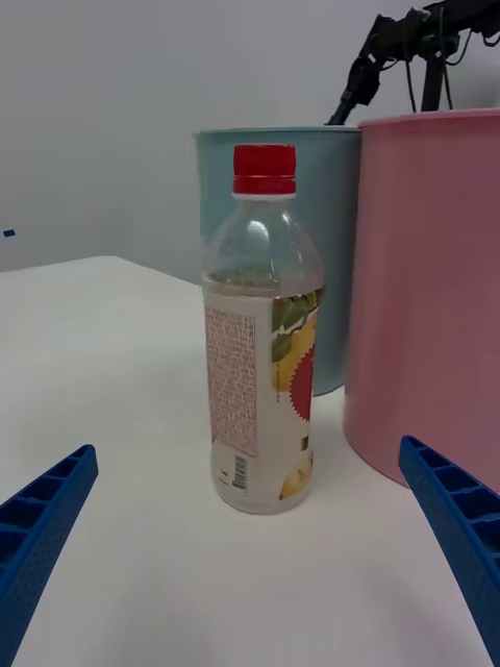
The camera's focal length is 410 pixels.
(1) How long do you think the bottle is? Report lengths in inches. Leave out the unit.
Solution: 8.1
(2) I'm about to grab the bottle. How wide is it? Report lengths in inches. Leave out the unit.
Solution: 2.3
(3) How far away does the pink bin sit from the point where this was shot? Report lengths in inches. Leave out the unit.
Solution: 9.0
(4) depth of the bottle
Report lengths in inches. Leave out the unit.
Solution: 7.7
